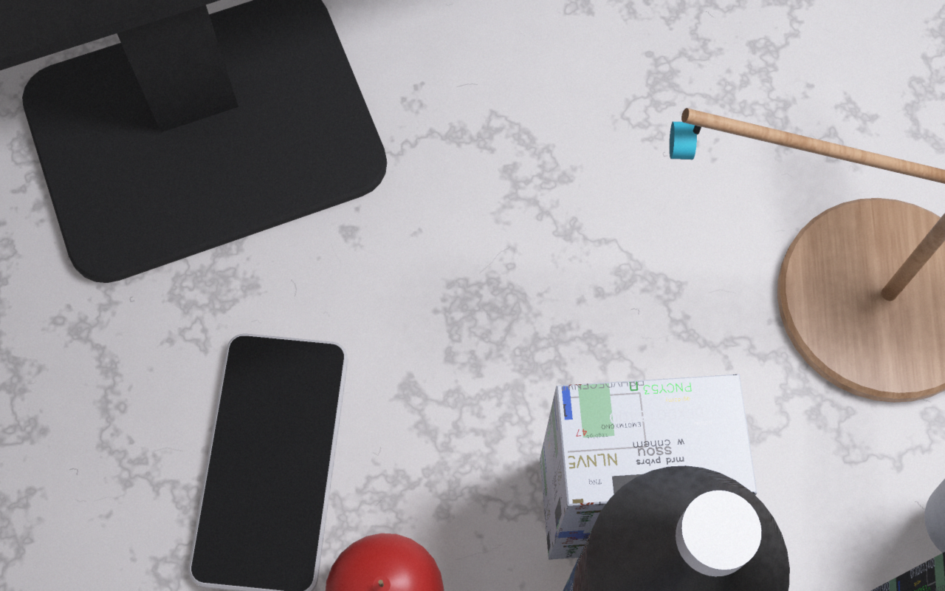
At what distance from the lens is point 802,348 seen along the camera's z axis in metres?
0.842

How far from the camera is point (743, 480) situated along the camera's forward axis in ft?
2.176

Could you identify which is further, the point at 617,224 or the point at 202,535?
the point at 617,224

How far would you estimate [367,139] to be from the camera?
895 mm

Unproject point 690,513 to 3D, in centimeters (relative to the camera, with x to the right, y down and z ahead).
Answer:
(8.3, 8.3, 50.1)

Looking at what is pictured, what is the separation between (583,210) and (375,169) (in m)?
0.143

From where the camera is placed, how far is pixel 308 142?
0.894 meters

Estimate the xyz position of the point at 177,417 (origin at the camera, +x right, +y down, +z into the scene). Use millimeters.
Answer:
(-186, 77, 834)

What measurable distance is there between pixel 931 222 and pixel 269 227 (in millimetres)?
438

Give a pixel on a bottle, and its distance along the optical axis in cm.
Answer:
[682, 540], 50.0 cm

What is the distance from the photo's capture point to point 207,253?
34.45 inches

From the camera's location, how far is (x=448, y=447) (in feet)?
2.719

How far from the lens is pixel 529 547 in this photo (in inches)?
31.76

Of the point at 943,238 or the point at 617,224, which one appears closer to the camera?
the point at 943,238

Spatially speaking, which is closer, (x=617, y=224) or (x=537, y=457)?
(x=537, y=457)

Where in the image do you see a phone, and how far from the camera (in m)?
[269,465], 0.815 m

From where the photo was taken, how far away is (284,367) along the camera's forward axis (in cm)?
83.8

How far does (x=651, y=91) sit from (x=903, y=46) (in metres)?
0.184

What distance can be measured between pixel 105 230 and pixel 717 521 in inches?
20.26
